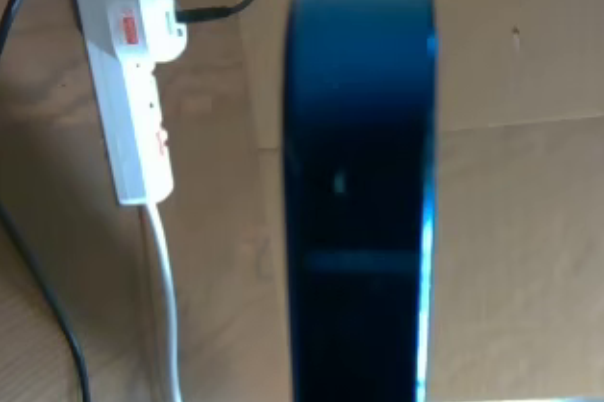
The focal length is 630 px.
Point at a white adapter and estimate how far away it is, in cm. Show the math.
Position in the image: (127, 12)
Opposite edges: (90, 70), (180, 51)
Apparent span = sqrt((180 - 90)**2 + (70 - 51)**2) = 92 px
Actual span ~ 6.3 cm
Depth = focal length * actual span / apparent span = 630 * 6.3 / 92 = 43.1 cm
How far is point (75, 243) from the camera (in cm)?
40.2
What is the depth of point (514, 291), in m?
0.891
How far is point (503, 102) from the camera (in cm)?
82.9
